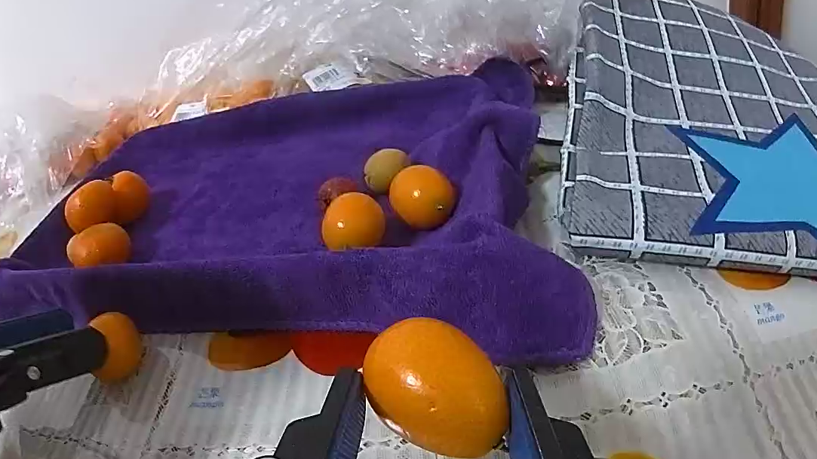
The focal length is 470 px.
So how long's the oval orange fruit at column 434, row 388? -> 4.1 centimetres
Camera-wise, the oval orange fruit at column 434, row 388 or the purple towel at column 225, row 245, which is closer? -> the oval orange fruit
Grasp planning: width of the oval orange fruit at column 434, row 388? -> 2.9 centimetres
